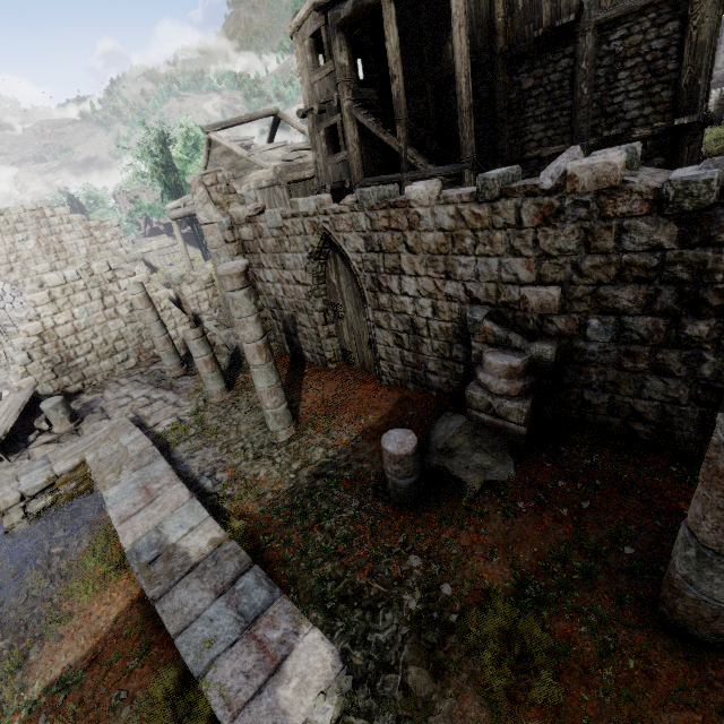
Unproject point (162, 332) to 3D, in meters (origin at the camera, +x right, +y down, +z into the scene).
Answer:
(-6.74, -1.01, 12.22)

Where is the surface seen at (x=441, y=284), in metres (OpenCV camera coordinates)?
(1.46, -1.41, 6.61)

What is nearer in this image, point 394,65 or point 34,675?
point 34,675

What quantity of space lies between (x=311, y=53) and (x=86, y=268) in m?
11.3

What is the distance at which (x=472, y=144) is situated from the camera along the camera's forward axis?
1101 cm

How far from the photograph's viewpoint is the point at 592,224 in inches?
182

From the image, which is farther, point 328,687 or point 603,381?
point 603,381

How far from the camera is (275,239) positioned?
941 cm

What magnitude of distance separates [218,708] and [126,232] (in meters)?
53.9

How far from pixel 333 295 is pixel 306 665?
7.30 m

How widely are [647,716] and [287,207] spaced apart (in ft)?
65.7

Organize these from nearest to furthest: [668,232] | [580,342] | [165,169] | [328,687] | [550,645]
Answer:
[550,645]
[328,687]
[668,232]
[580,342]
[165,169]

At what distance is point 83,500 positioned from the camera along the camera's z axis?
8086mm

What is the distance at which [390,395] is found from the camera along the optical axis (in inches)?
330

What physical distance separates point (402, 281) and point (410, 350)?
4.97 feet

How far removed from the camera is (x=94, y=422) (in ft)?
35.9

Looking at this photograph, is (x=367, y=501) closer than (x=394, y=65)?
Yes

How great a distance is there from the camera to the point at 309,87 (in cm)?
1407

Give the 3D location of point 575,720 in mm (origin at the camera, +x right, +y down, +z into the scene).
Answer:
(1830, 3073, 3107)

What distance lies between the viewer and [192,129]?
95.7 ft

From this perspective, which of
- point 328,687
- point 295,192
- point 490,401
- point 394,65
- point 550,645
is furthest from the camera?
point 295,192

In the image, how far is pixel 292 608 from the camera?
469cm

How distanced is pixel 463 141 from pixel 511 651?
12.2m
